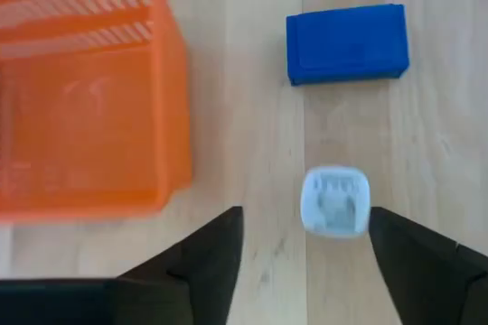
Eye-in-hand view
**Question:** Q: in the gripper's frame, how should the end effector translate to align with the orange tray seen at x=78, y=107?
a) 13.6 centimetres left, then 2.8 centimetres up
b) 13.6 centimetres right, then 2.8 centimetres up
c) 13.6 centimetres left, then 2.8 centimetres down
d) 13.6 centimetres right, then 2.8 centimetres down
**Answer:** a) 13.6 centimetres left, then 2.8 centimetres up

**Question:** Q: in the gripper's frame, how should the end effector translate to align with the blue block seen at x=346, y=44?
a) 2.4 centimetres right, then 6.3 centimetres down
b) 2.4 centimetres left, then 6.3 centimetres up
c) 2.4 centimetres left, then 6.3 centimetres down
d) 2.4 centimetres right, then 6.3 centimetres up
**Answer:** d) 2.4 centimetres right, then 6.3 centimetres up

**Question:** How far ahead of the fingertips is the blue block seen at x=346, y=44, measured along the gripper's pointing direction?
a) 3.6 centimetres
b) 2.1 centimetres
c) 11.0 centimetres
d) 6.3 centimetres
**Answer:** d) 6.3 centimetres

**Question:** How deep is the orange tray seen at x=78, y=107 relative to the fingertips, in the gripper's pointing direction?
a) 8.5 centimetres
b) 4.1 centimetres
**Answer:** a) 8.5 centimetres

